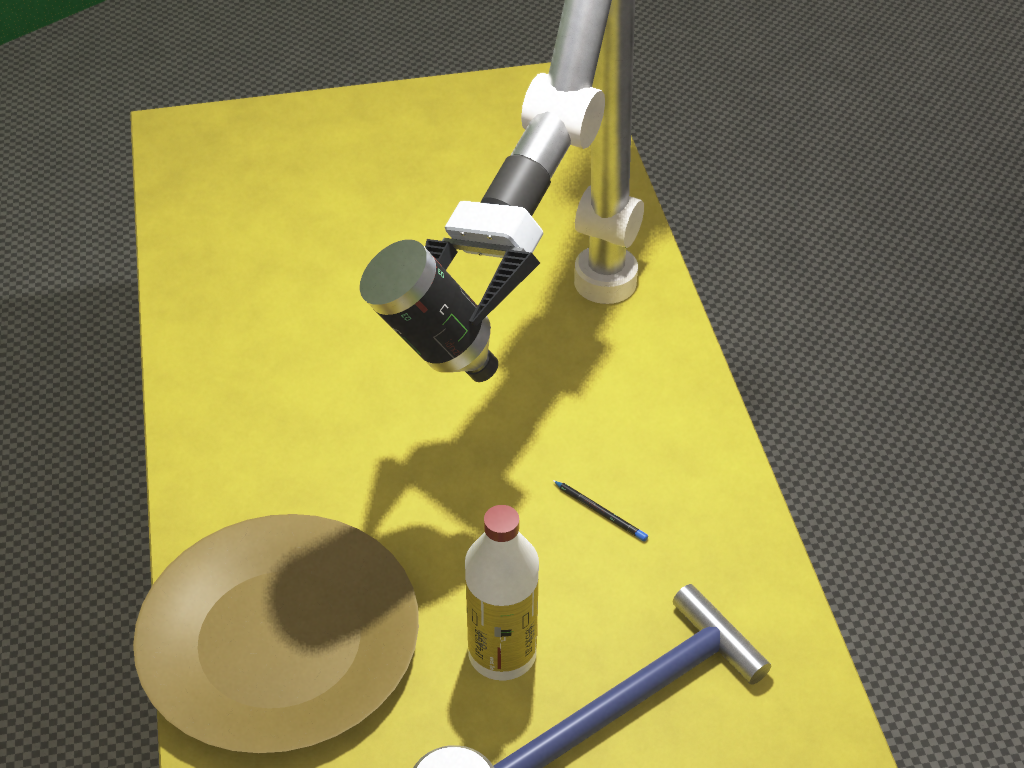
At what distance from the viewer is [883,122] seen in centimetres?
330.9

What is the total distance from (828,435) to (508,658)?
144.8 centimetres

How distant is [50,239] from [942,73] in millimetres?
2034

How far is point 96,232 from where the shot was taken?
3.049 meters

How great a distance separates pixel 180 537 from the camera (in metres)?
1.492

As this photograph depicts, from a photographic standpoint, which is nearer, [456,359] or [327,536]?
[456,359]

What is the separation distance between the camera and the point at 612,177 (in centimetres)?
159.6

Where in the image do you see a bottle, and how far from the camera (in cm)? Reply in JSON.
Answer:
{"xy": [502, 597], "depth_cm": 128.1}

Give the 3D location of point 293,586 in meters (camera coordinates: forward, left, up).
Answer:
(1.446, 0.214, -0.198)

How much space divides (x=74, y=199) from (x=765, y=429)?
60.09 inches

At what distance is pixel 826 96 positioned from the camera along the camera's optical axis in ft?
11.074

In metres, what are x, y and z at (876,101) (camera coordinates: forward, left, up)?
(3.363, -0.829, 0.642)

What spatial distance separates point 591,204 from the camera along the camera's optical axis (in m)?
1.649

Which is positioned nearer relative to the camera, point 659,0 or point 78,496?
point 78,496

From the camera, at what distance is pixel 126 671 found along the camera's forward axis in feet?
7.645

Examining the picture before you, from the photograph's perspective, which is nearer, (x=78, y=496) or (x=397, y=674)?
(x=397, y=674)

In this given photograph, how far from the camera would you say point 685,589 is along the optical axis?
1.417 m

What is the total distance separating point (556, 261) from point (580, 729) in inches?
25.45
